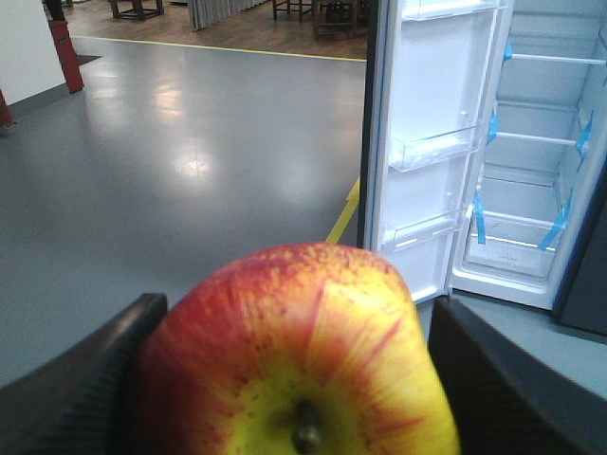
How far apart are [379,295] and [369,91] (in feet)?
3.649

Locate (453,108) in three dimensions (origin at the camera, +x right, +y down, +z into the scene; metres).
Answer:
(0.418, -0.286, 1.294)

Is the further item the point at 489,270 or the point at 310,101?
the point at 310,101

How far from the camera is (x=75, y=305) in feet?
5.943

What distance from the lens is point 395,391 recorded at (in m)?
0.087

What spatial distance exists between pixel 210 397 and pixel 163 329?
1.8cm

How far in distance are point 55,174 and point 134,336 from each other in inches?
117.22

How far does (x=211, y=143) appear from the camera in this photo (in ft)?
9.928

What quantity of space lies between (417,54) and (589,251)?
2.704ft

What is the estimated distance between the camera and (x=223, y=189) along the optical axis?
2524 mm

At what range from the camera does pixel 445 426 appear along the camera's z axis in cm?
8.9

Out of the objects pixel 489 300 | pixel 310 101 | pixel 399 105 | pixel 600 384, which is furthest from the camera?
pixel 310 101

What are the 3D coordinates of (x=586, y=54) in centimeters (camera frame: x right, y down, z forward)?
(96.6, -53.7, 160.0)

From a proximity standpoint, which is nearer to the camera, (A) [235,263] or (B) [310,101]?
(A) [235,263]

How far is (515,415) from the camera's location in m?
0.074

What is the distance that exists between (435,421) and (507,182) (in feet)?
6.427

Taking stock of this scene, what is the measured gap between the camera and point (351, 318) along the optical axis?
9.0 cm

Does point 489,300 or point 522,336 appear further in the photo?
point 489,300

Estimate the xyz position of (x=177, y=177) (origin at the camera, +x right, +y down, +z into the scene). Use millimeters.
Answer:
(-702, -196, 2652)

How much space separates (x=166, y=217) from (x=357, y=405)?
91.53 inches

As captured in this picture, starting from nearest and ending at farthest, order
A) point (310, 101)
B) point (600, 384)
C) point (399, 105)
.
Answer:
point (399, 105) → point (600, 384) → point (310, 101)

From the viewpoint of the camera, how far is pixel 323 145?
2944mm

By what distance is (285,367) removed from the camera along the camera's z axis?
3.46 inches
